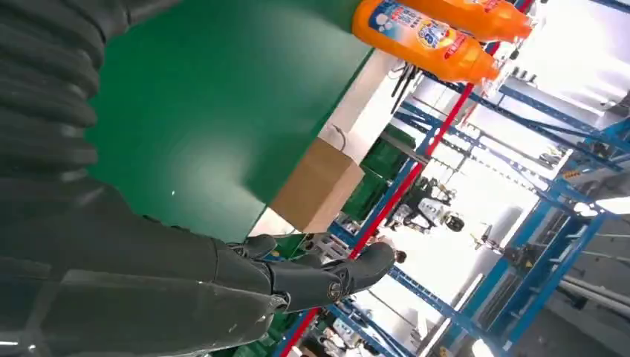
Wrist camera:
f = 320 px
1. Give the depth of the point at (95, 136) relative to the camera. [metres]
0.341
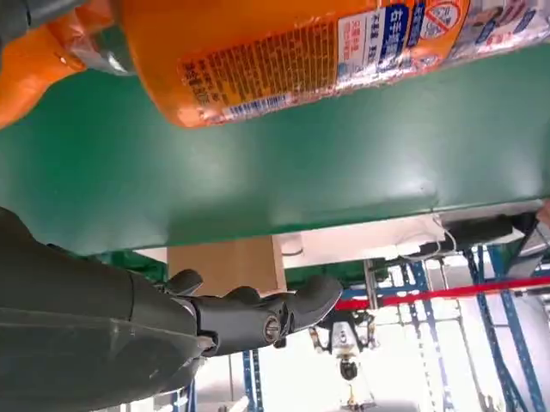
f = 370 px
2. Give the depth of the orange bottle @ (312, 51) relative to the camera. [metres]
0.141
